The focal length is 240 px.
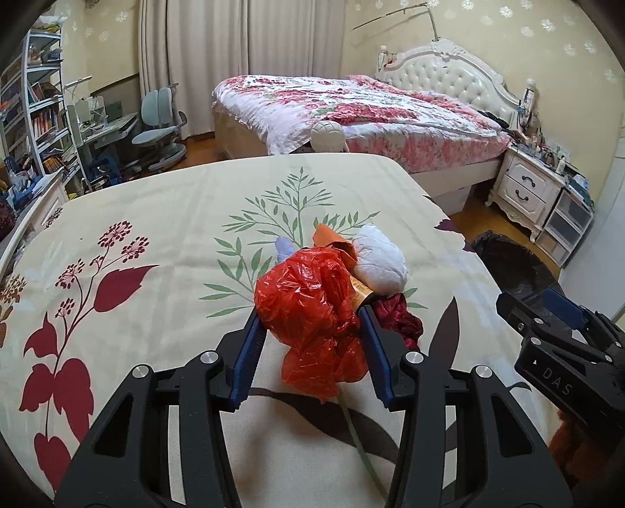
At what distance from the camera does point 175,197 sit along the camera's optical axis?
0.961 ft

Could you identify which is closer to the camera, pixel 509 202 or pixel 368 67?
pixel 509 202

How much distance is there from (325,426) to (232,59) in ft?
9.755

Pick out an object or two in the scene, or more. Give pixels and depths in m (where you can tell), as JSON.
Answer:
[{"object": "white tissue wad", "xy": [379, 259], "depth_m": 0.174}, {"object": "floral tablecloth", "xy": [156, 218], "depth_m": 0.257}, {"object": "orange paper scrap", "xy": [330, 240]}, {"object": "crumpled red plastic bag", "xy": [312, 332], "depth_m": 0.098}]

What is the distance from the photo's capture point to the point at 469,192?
1408 mm

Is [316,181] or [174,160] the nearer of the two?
[316,181]

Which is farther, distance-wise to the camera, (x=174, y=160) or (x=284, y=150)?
(x=174, y=160)

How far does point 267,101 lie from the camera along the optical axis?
853 millimetres

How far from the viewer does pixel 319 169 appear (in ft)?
1.153

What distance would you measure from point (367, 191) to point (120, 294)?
1.031 feet

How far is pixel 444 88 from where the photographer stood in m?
1.676

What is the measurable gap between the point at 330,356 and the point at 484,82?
2.480 meters

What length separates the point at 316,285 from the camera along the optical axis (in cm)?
10.5

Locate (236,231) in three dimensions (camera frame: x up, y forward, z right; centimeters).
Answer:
(2.2, 23.9, -8.0)

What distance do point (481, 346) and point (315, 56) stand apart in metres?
3.325

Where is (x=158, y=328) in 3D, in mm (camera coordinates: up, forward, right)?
(-59, 154, -121)

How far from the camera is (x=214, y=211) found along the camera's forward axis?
266mm

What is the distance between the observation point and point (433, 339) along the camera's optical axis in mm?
161
